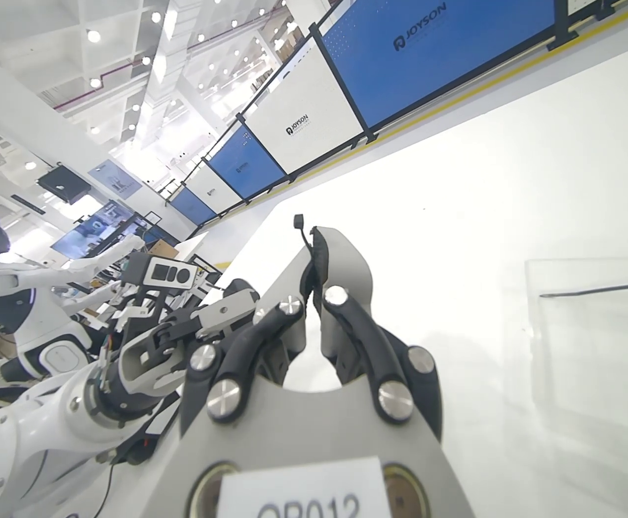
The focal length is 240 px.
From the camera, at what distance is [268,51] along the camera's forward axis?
17.115ft

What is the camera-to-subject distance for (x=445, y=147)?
1.212ft

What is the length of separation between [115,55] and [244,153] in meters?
4.02

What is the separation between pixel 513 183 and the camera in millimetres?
243

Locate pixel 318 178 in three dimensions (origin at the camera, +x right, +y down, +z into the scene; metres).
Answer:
(0.078, -0.909, 2.423)

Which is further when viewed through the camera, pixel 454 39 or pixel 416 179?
pixel 454 39

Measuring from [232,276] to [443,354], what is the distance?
20.85 inches

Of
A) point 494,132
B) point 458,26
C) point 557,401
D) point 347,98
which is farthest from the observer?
point 347,98

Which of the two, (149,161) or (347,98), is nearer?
(347,98)

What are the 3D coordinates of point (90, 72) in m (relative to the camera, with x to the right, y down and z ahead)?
(-4.249, -3.565, 4.056)

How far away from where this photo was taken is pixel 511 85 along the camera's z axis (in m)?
1.33

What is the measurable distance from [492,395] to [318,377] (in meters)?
0.15

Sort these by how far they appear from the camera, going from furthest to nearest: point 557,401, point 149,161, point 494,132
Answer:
point 149,161 → point 494,132 → point 557,401

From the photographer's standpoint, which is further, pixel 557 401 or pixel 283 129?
pixel 283 129

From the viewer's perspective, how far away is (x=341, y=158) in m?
2.36

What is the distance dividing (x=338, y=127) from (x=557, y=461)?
261.6 centimetres

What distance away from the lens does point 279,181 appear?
3.13 metres

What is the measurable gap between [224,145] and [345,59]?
74.66 inches

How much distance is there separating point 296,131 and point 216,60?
451.9cm

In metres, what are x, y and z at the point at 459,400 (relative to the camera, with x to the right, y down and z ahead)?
(0.106, 0.101, 0.164)

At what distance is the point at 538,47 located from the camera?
137.9 centimetres

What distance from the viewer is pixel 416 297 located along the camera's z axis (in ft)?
0.77

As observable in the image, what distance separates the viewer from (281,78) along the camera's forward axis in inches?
82.26
